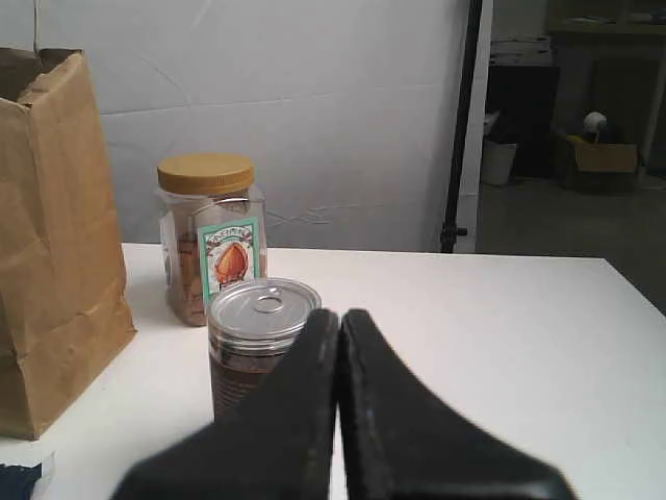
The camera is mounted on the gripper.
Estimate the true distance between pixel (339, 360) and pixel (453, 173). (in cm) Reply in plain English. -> The distance separating pixel (339, 360) and pixel (453, 173) is roughly 85.2cm.
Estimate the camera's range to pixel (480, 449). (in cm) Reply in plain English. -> Along the camera's viewing axis, pixel (480, 449) is 6.2cm out.
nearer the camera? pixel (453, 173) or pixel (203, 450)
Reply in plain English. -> Between pixel (453, 173) and pixel (203, 450), the one closer to the camera is pixel (203, 450).
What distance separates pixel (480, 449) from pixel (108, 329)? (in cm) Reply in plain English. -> Going straight from pixel (480, 449) to pixel (108, 329) covers 39.1cm.
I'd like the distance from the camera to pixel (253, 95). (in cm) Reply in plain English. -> The distance from the camera to pixel (253, 95) comes out to 91.9cm.
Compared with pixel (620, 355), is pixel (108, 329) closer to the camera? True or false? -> True.
